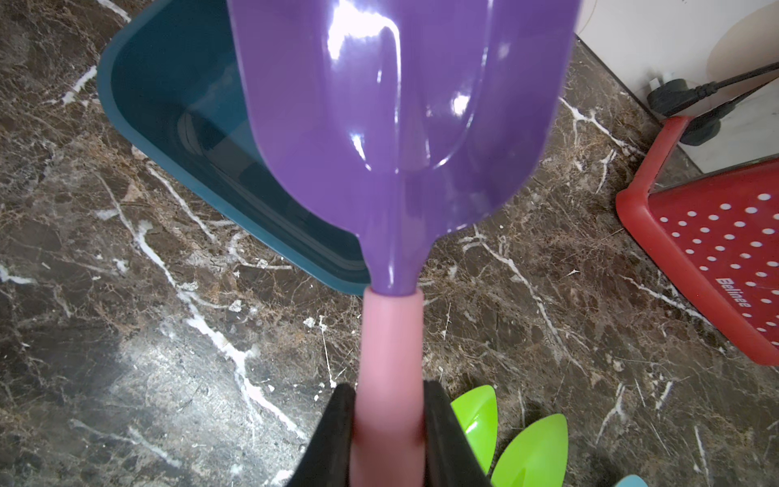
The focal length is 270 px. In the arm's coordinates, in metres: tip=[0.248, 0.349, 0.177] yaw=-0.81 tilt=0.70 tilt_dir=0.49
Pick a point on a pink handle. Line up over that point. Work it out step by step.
Pink handle: pixel (388, 437)
Going straight down, the gripper lands at: (389, 397)
Offset right in the picture: about -0.006 m
Offset up in the picture: about -0.003 m
Picture right, in the arm's axes = (cos(yaw), sin(yaw)) = (cos(-0.81), sin(-0.81)) = (0.689, -0.724)
Picture up, in the arm's axes = (-sin(yaw), cos(yaw)) = (0.724, 0.689)
Move = offset right * picture right + offset up * picture up = -0.006 * (0.689, -0.724) + (-0.003) * (0.724, 0.689) = (-0.006, 0.002) m
Target = tip + move = (0.248, 0.349) + (-0.006, 0.002) = (0.242, 0.351) m
Length of the move = sqrt((-0.006)^2 + 0.002^2) = 0.006 m
Lined up before moving (within 0.02 m)? 0.006 < 0.02, so yes
